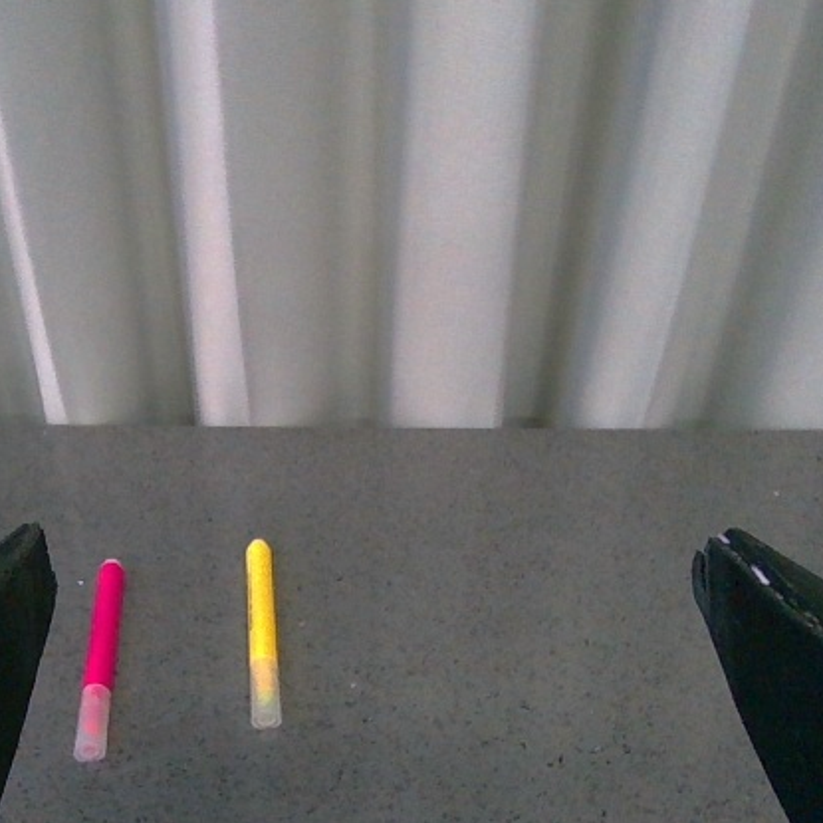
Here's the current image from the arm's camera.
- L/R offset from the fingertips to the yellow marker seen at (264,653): 27 mm left
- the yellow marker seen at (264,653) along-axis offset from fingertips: 224 mm
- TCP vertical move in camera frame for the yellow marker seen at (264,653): Down
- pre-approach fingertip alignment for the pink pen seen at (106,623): 119 mm left; 281 mm down
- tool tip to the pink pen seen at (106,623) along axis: 244 mm
